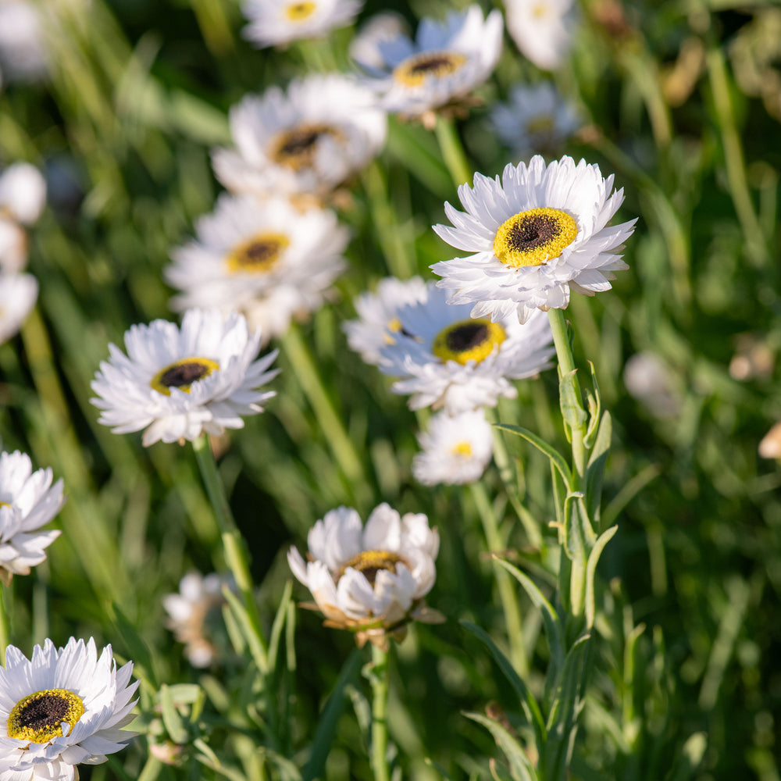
The white daisy-like bloom seen at (x=533, y=238) is approximately 1.7 inches in width.
Based on the photo, the length of the yellow pollen ring seen at (x=534, y=237) is estimated at 0.7 inches.
